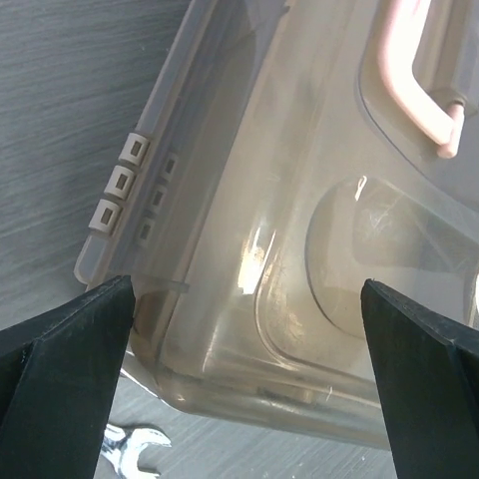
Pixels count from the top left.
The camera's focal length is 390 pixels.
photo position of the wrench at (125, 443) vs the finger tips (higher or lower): lower
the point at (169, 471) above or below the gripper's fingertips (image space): below
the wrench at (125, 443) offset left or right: 9.8cm to the left
